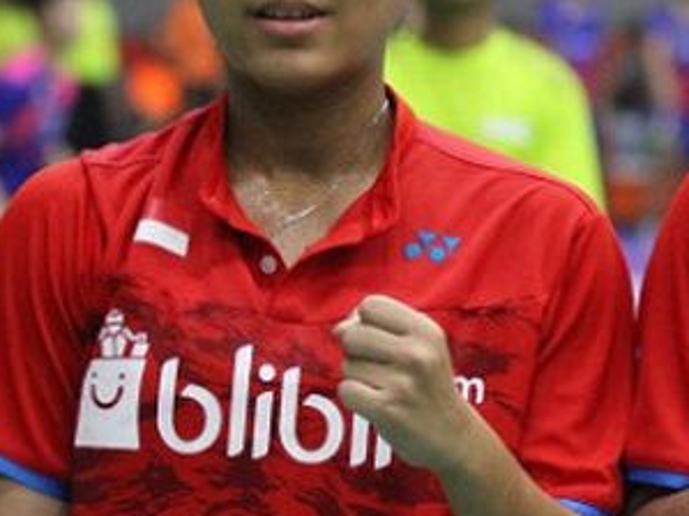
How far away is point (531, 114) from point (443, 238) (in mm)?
3596

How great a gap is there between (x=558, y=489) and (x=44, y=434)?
479 mm

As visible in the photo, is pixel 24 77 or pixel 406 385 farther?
pixel 24 77

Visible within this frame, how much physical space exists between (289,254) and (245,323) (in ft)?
0.28

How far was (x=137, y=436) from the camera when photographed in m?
2.66

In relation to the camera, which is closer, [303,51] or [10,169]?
[303,51]

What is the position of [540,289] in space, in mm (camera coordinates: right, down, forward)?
(177, 28, 2674)

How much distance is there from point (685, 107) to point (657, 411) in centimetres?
1398

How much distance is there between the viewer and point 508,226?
270cm

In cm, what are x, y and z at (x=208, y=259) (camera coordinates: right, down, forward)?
(-12, 0, 271)

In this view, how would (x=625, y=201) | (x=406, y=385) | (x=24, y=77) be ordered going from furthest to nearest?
(x=625, y=201) → (x=24, y=77) → (x=406, y=385)

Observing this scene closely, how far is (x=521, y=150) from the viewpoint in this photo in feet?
20.5

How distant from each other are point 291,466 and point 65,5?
8260 millimetres

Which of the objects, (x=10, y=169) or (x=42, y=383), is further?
(x=10, y=169)

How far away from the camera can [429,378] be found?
238 centimetres

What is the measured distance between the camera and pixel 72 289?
2.73 meters

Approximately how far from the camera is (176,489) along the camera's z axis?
2.65m

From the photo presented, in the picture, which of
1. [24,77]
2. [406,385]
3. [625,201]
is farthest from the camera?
[625,201]

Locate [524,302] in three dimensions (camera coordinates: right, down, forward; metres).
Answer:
(0.16, 0.04, 2.67)

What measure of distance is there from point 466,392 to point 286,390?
0.52 feet

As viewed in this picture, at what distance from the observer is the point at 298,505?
2618 millimetres

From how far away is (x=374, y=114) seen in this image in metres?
2.78

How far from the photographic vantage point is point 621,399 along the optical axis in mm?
2712
